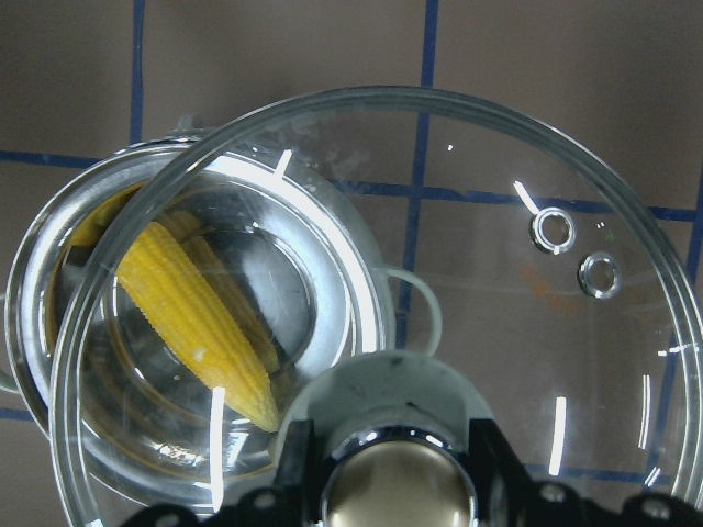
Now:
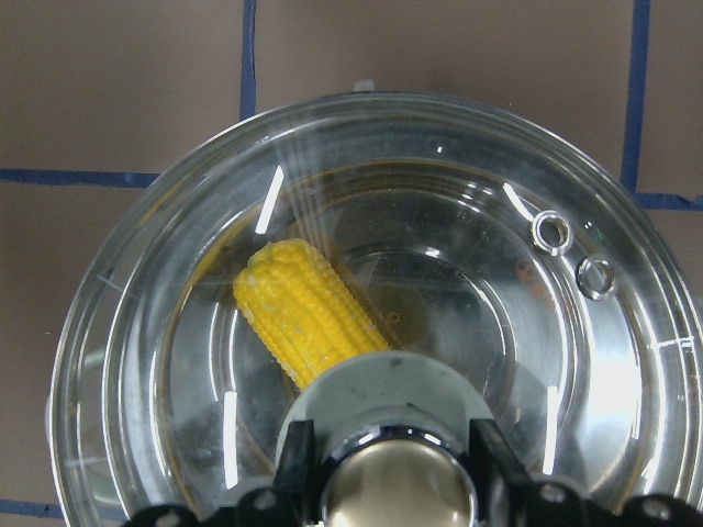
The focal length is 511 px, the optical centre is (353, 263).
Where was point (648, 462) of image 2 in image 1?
hidden
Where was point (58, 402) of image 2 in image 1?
out of view
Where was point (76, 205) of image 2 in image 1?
[6, 178]
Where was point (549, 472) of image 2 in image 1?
hidden
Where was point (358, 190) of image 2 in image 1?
[191, 180]
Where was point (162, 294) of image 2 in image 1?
[48, 247]
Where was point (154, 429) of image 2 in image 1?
[44, 337]
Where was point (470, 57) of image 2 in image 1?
[304, 77]
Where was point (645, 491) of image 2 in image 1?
hidden
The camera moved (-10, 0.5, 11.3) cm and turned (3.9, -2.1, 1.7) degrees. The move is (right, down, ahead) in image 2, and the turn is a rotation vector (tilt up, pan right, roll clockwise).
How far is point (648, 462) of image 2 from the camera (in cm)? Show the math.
In image 1: hidden, so can't triangulate
Estimated depth ≈ 20.7 cm
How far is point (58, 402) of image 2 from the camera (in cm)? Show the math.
In image 1: out of view, so can't triangulate
Estimated depth ≈ 19.1 cm
